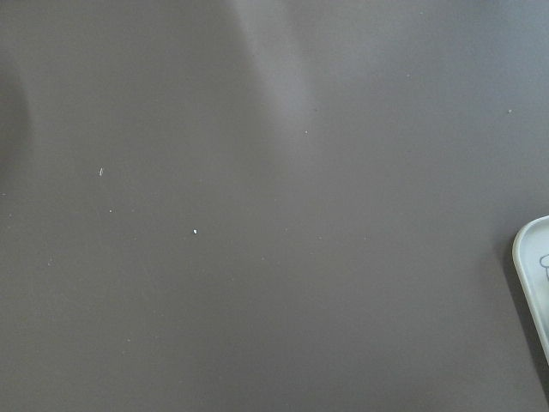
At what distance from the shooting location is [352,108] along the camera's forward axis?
14.98 inches

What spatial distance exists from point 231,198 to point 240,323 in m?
0.111

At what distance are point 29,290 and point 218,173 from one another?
191mm

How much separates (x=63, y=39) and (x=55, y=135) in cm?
9.2

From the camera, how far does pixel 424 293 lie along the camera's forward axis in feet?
1.189

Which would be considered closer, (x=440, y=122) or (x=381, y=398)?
(x=381, y=398)

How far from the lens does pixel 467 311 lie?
1.191 feet

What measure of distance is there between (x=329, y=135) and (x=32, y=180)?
272 millimetres

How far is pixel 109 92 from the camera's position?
1.208 feet

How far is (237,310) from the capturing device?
0.351 metres

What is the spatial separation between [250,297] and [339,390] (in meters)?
0.111

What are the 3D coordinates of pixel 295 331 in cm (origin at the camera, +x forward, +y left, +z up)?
(35.2, -1.8, -10.9)

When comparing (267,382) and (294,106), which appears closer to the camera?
(267,382)

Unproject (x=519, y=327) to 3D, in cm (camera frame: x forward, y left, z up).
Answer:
(36.4, -22.4, -10.9)

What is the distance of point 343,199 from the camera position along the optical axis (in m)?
0.369

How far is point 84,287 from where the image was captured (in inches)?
13.61

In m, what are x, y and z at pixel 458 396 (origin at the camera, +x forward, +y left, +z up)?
(0.353, -0.163, -0.167)

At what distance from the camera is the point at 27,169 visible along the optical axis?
13.98 inches

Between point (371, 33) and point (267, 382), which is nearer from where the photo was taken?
point (267, 382)

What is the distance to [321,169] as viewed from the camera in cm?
37.1
